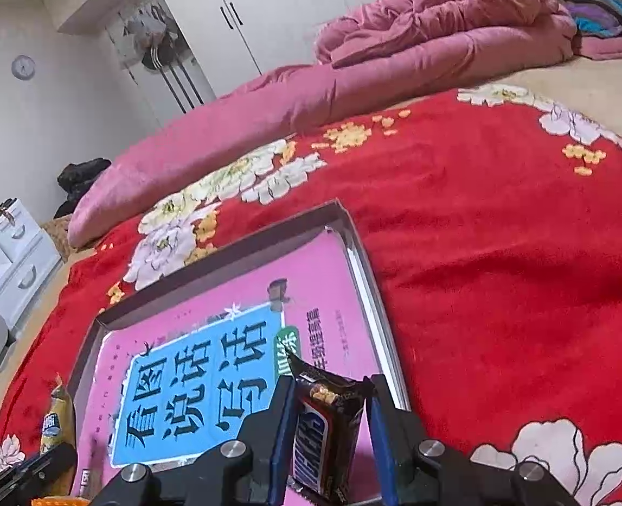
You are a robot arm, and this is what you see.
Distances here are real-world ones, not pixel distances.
As the crow flies, the spot at <202, 306> to the spot at <457, 49> is 66.8 cm.
The nearer to the camera, of the spot at <202, 306> and the spot at <253, 88>, is the spot at <202, 306>.
The distance of the spot at <172, 102> from the spot at <182, 70> is about 35.8 cm.
The distance from the camera to the spot at <350, 263> comes out to 24.5 cm.
Looking through the camera, the spot at <457, 49> is about 54.8 cm away.
Measured from the camera, the spot at <182, 70> is 278.4 cm away.
The spot at <333, 61> appears at a camera distance of 60.4 cm.
The estimated distance from the spot at <350, 263> to the spot at <333, 61> is 54.1 cm.
